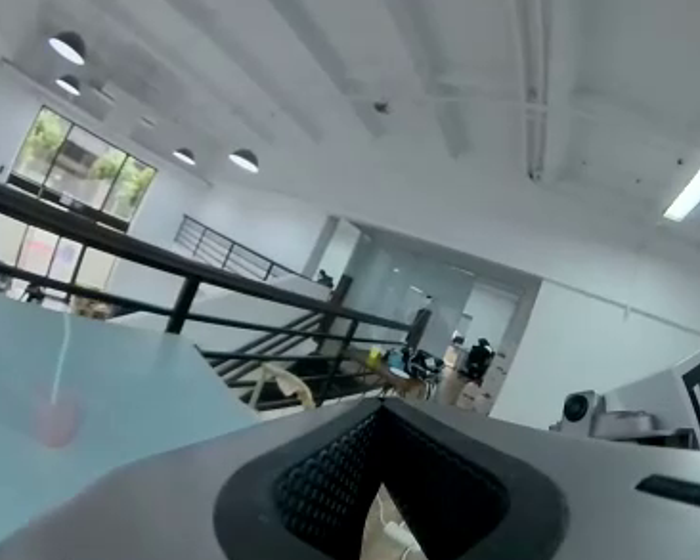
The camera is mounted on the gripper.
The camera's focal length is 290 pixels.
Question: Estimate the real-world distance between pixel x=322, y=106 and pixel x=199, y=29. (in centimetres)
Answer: 228.2

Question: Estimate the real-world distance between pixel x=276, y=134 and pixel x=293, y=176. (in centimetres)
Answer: 124.1

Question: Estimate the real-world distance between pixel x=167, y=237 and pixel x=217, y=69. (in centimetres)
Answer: 431.5

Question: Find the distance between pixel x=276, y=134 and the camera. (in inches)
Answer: 227.9

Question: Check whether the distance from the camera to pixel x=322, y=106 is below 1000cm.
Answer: Yes.

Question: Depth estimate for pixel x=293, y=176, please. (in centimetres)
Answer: 550.4

